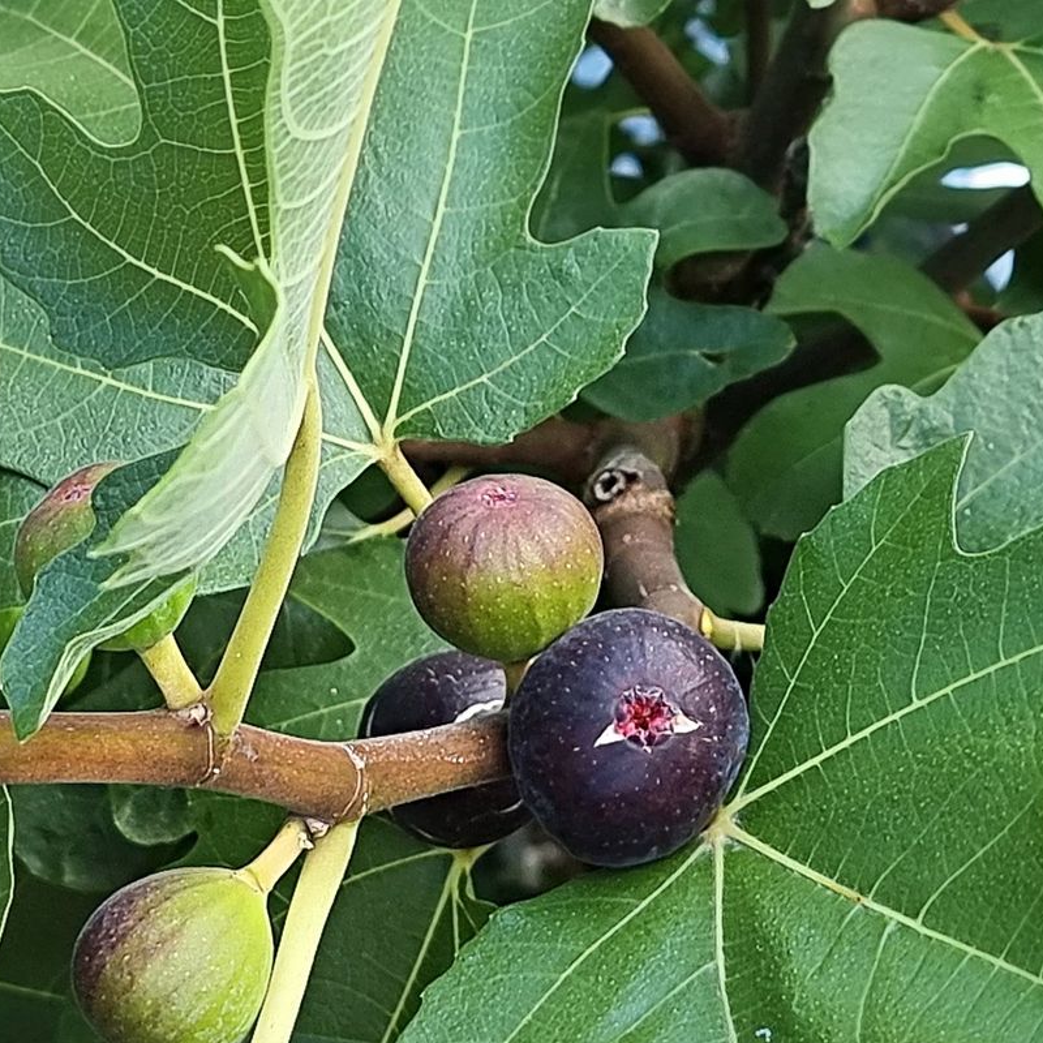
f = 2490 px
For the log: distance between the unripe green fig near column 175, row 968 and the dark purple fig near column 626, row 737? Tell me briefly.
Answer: Estimated: 9.2 cm.
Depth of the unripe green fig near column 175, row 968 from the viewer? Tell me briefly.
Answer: That's 44.0 cm.
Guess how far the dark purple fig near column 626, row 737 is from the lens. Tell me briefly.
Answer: Its depth is about 45.8 cm.
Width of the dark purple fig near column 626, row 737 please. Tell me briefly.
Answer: About 4.3 cm.
